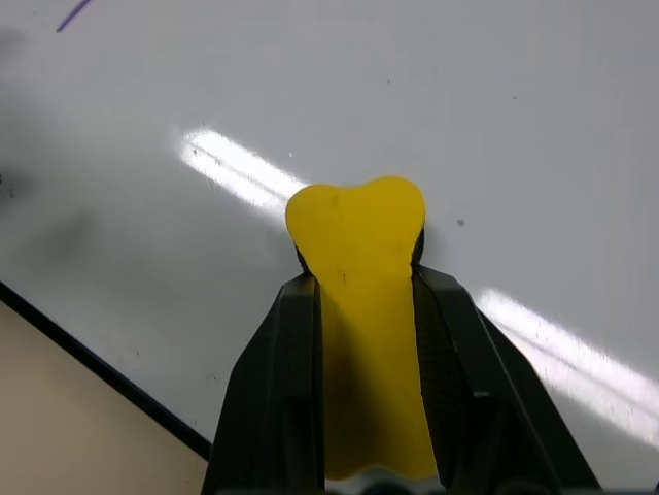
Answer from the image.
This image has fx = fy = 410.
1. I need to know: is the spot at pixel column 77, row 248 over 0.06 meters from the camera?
Yes
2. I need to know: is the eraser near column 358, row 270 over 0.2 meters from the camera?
No
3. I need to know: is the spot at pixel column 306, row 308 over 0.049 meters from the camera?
Yes
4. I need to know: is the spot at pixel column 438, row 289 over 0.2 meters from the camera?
No
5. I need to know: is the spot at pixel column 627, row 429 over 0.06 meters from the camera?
Yes
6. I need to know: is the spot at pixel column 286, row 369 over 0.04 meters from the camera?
Yes
